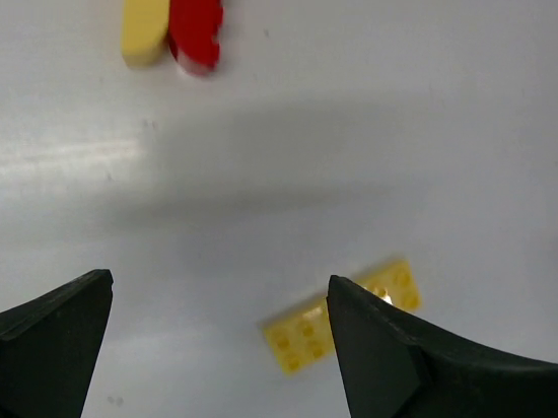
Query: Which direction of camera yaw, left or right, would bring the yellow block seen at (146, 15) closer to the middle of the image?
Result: left
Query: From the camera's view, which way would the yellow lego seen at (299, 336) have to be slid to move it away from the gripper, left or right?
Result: right
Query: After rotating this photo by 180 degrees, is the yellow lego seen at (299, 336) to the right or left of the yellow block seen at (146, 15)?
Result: left
